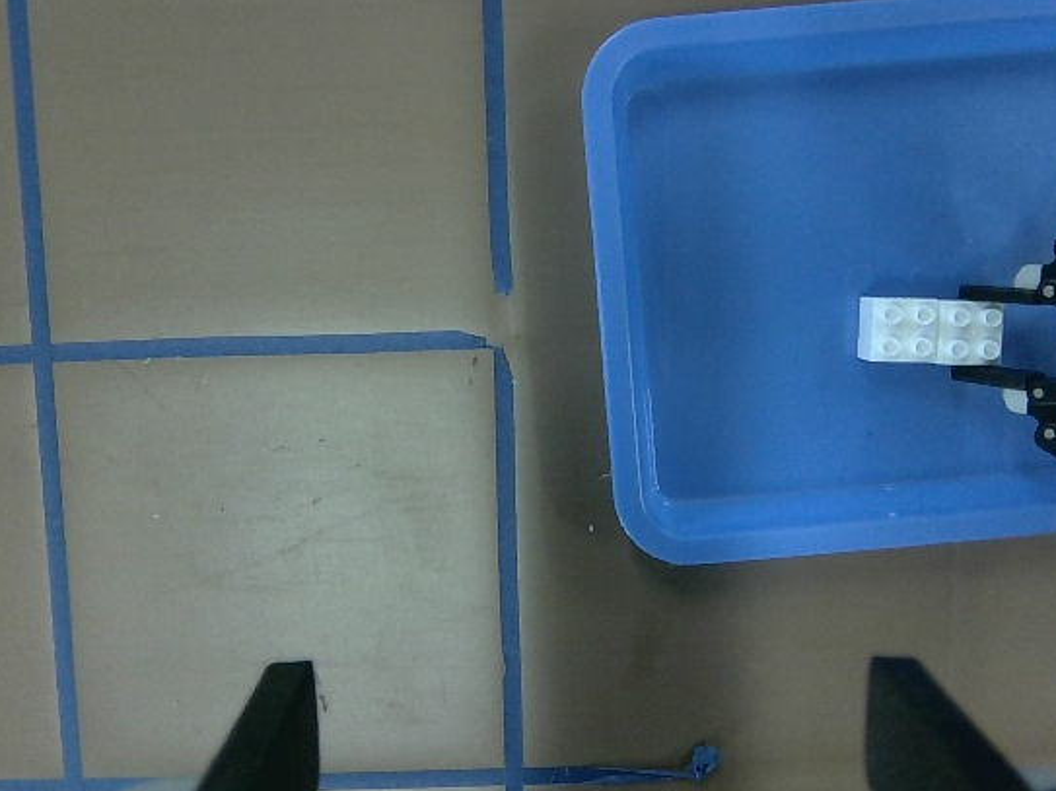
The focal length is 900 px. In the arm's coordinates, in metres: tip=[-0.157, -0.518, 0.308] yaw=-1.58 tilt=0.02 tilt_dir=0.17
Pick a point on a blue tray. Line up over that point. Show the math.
Blue tray: at (796, 162)
Spot straight below the gripper: (552, 402)
Gap right in the picture ≈ 0.126 m
Gap up in the picture ≈ 0.123 m
Picture right, in the arm's axes = (cos(yaw), sin(yaw)) = (cos(-1.58), sin(-1.58)) = (-0.009, -1.000)
Picture up, in the arm's axes = (-sin(yaw), cos(yaw)) = (1.000, -0.009)
Move = gap right * picture right + gap up * picture up = 0.126 * (-0.009, -1.000) + 0.123 * (1.000, -0.009) = (0.122, -0.127) m
New position = tip + move = (-0.157, -0.518) + (0.122, -0.127) = (-0.035, -0.645) m
Distance to move = sqrt(0.122^2 + (-0.127)^2) = 0.176 m
Lined up to begin with (within 0.02 m)? 0.176 >= 0.02, so no
